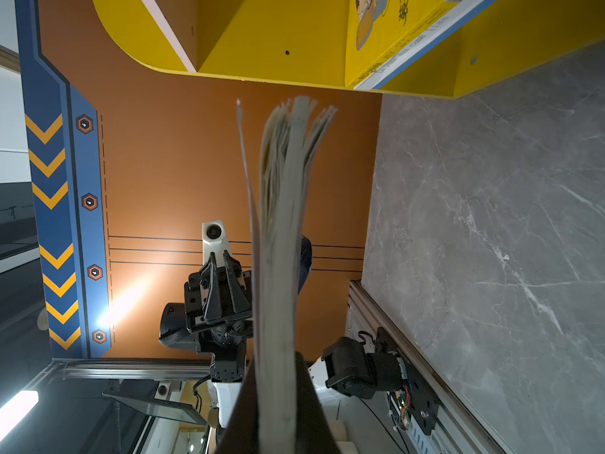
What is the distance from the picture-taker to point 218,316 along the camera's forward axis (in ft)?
0.988

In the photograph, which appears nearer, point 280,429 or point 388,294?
point 280,429

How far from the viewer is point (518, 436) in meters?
0.317

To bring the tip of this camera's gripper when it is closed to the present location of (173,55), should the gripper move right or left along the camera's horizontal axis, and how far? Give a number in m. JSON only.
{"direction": "left", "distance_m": 0.169}

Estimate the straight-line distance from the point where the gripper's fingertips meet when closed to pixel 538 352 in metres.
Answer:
0.335

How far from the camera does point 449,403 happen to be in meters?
0.410

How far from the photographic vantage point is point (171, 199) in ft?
2.276

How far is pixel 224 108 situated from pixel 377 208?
477mm

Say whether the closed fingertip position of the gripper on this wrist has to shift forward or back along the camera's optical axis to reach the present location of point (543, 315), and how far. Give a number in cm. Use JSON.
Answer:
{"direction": "forward", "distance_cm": 19.9}

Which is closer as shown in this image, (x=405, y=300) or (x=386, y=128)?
(x=405, y=300)

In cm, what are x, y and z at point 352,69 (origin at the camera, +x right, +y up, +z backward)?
(6.6, 20.1, -35.0)

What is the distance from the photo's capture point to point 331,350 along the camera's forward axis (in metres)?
0.513

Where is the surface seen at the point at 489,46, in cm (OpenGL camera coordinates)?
(24.0, 21.9, -35.1)

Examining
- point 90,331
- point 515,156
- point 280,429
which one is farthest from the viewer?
point 90,331

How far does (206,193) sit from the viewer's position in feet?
2.316

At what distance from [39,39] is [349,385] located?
103.1 cm

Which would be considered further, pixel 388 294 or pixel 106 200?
pixel 106 200

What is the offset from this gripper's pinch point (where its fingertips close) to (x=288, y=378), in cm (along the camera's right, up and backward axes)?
(0.7, 0.9, 2.4)

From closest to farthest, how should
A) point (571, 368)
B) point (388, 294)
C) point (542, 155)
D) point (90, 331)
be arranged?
point (571, 368) < point (542, 155) < point (388, 294) < point (90, 331)

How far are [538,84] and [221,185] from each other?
637 millimetres

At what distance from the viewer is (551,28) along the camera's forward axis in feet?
0.935

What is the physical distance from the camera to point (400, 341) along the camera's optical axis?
0.543 metres

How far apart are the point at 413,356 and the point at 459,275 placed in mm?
187

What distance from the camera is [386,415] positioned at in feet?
1.942

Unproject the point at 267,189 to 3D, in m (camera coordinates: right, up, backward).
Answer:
(-0.012, 0.012, -0.083)

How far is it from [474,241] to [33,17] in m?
1.053

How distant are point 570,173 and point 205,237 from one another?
1.364 feet
